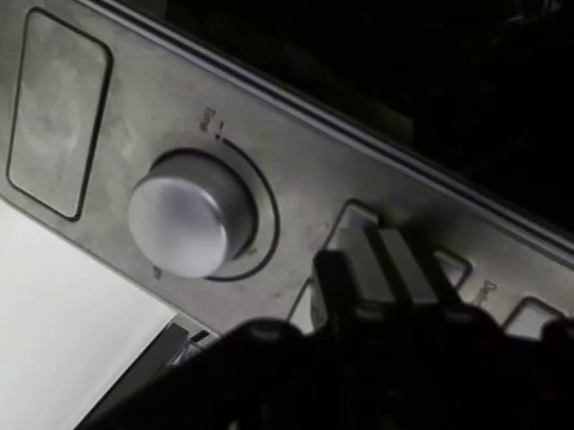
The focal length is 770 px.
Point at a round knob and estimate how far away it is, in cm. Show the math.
Position in the image: (192, 211)
Endpoints: (149, 173), (233, 257)
Size in pixels = sqrt((233 - 149)^2 + (257 - 173)^2) = 119 px
Actual size ≈ 2.8 cm
Depth = focal length * actual size / size in pixels = 770 * 2.8 / 119 = 18.1 cm
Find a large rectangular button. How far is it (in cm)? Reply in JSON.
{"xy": [66, 58], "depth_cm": 19.1}
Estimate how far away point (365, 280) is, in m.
0.146
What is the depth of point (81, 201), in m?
0.211
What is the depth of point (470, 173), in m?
0.156
